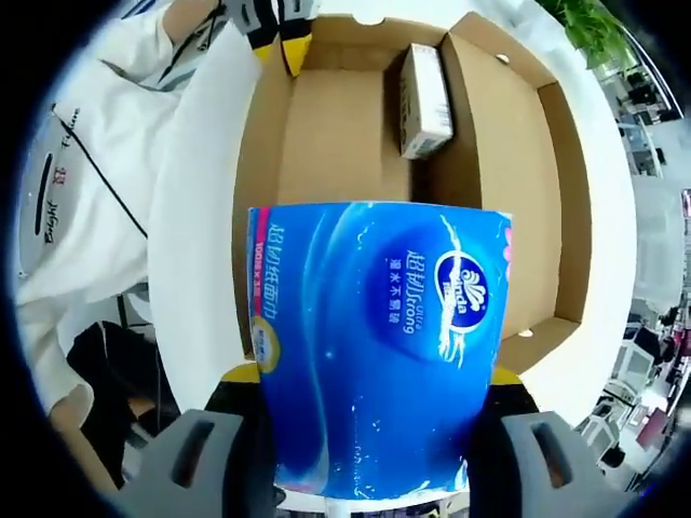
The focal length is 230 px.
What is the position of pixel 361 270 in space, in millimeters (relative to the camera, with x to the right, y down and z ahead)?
(-1, 2, 61)

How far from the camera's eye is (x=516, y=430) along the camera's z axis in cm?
4.3

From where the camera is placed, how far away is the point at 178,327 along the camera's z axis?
0.645 feet

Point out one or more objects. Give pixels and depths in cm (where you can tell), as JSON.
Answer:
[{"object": "green plant", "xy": [588, 22]}, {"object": "open cardboard shoe box", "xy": [335, 140], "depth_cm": 20.3}, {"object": "blue soft tissue pack", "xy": [378, 345], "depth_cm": 5.8}, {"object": "small carton", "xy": [423, 84], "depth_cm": 14.7}]

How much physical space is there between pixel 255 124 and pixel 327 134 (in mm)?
89

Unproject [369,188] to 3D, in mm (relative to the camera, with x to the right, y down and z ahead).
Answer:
(6, -71, 211)

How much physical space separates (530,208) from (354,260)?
0.177 meters

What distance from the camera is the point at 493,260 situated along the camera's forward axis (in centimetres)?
6.0

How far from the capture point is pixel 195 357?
0.202 metres

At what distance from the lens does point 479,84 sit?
0.423 feet

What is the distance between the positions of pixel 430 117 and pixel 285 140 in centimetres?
14.0

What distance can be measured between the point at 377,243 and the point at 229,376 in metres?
0.083

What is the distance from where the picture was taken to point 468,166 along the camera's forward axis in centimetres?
14.1

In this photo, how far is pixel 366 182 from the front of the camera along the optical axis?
8.27 inches

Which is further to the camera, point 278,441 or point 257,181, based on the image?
point 257,181

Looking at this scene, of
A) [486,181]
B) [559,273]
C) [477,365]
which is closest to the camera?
[477,365]

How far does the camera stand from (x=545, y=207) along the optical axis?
162 mm

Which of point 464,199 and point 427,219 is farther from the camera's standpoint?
point 464,199
